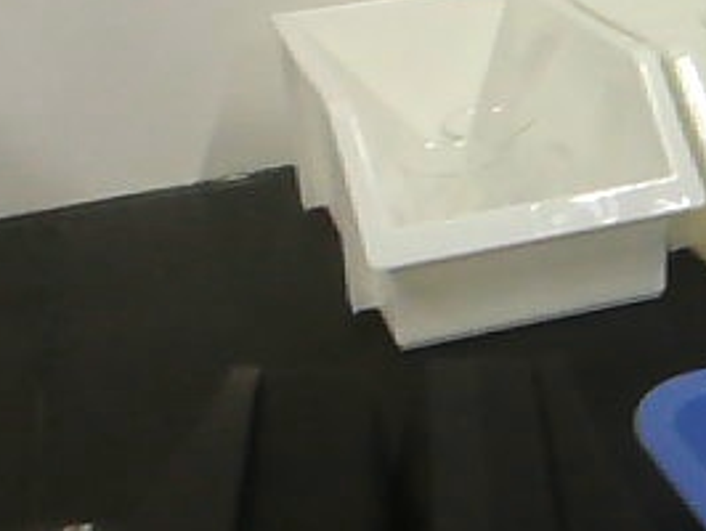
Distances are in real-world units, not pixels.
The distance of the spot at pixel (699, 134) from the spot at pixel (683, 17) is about 22.0 cm.
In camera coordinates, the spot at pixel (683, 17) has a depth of 75.8 cm.
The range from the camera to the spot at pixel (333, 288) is 64.8 cm.
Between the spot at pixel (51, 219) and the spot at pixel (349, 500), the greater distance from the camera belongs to the spot at pixel (51, 219).
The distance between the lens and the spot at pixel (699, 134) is 56.3 cm.
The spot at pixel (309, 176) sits 73.3 cm from the camera.
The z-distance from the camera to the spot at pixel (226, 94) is 79.6 cm.
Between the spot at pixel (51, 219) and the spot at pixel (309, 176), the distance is 15.9 cm.
